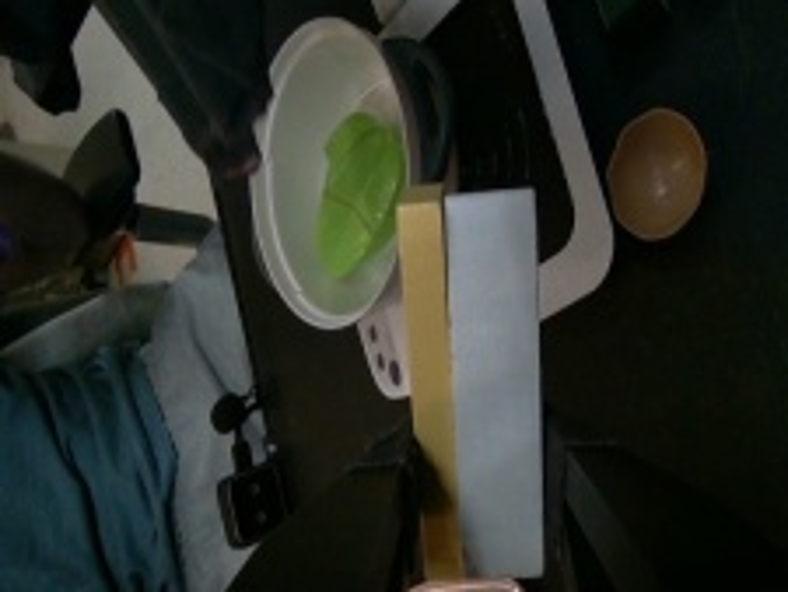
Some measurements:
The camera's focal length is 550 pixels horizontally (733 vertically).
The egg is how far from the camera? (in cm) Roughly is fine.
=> 26
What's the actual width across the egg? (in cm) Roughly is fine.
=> 4
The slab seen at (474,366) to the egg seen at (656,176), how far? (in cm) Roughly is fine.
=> 18
